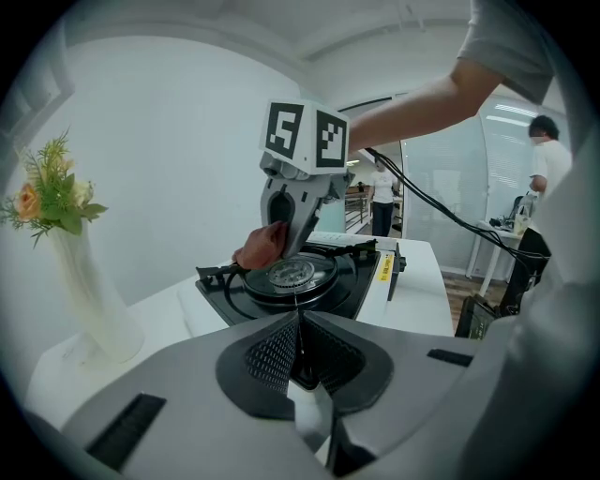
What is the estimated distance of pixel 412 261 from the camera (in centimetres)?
30.1

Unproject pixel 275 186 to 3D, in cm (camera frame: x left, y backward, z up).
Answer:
(3.4, -18.9, 7.7)

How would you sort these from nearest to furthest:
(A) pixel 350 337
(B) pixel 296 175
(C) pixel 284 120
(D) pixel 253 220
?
(A) pixel 350 337 → (C) pixel 284 120 → (B) pixel 296 175 → (D) pixel 253 220

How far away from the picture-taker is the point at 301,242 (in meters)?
0.187

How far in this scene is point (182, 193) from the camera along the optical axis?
60.3 cm

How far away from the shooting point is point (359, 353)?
5.0 cm

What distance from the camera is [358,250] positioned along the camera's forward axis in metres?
0.220

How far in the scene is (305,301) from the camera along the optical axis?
14.4cm

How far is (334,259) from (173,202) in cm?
82.9

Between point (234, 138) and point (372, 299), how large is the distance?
1082 millimetres

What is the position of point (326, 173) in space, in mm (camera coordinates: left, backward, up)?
(-27, -132, 68)

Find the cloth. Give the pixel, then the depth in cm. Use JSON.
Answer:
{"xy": [261, 248], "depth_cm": 15.9}

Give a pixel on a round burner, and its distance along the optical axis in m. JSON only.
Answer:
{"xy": [292, 275], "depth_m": 0.182}

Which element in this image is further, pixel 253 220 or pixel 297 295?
pixel 253 220

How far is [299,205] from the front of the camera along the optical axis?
170 millimetres

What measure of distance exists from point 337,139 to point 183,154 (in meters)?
0.869

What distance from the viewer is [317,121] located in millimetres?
98

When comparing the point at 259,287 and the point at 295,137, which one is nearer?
the point at 295,137
